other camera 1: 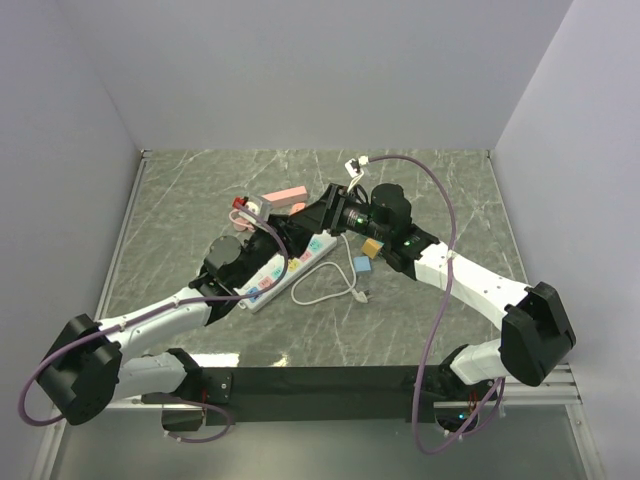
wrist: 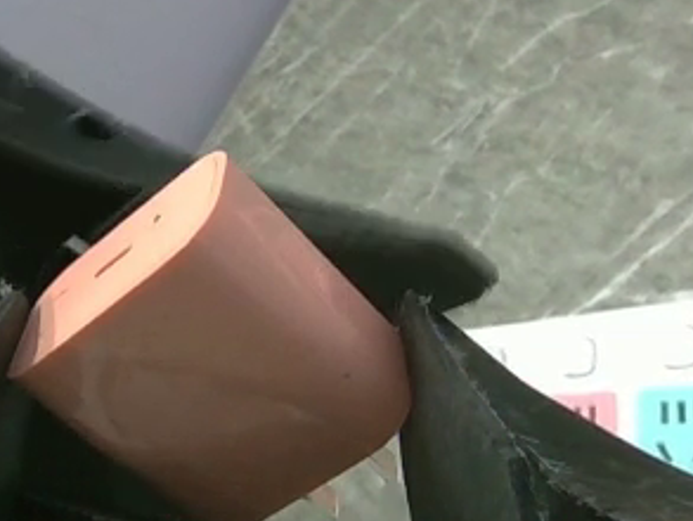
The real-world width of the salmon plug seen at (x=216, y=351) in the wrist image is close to 4.8 centimetres.
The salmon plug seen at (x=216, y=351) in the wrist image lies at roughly 12.3 centimetres from the camera.
